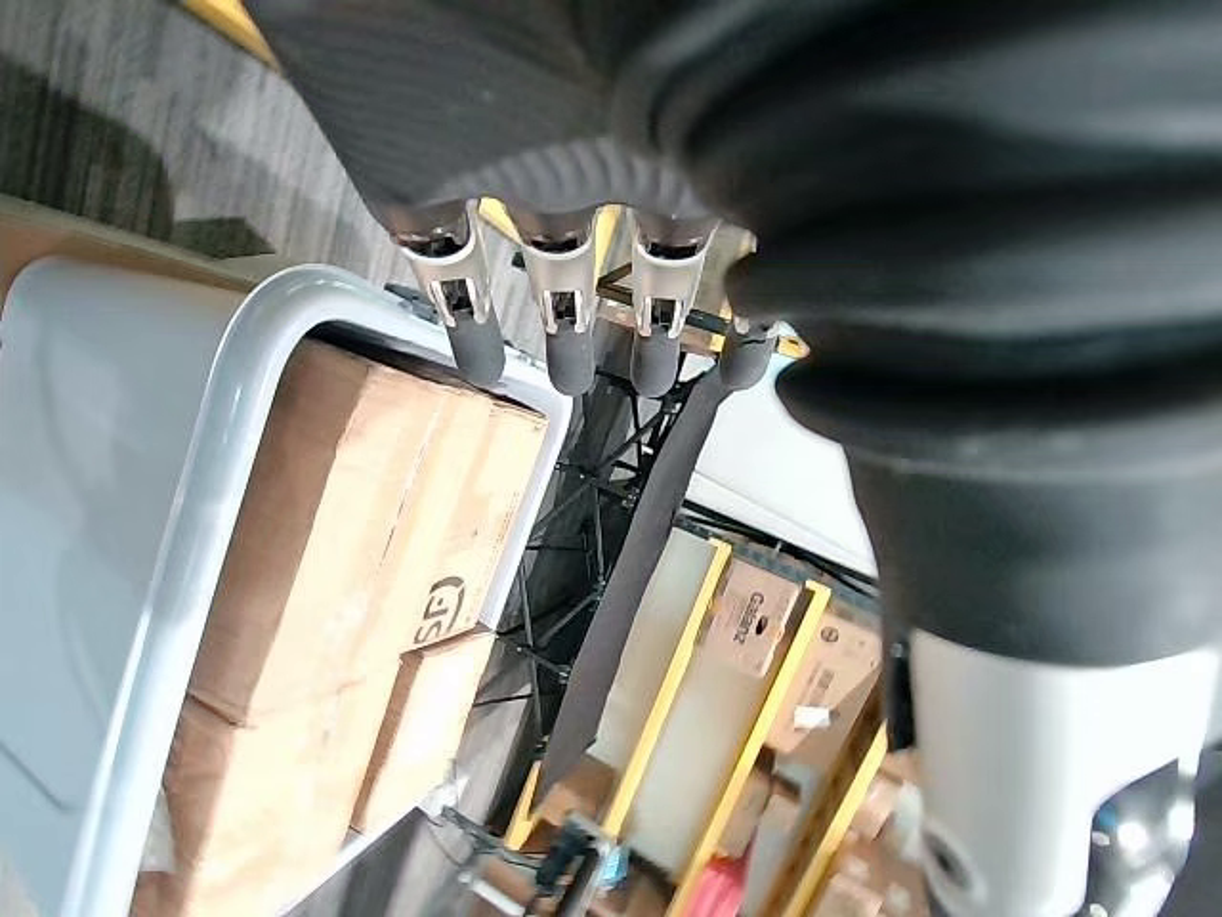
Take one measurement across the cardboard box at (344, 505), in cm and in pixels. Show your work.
Actual size ≈ 24.2 cm
Endpoints: (274, 714), (391, 370)
Apparent size = √((391 - 274)² + (714 - 370)²) = 363 px
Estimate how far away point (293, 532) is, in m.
0.349
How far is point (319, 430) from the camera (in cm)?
34.3
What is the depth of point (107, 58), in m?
0.546
